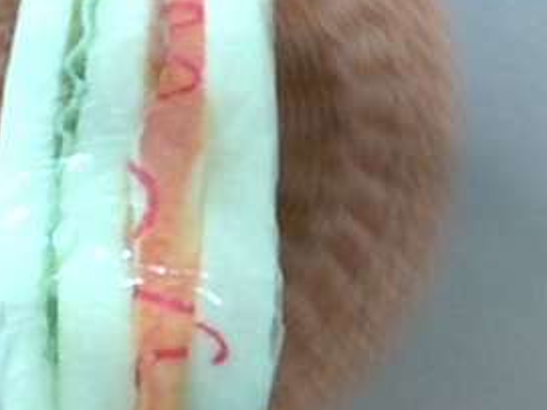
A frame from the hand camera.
(1) Is the sandwich near 138,261 or point 402,348 the nearer one?
Solution: It's the sandwich near 138,261.
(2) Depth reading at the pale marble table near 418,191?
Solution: I'd need a view that shows the pale marble table, and this one doesn't.
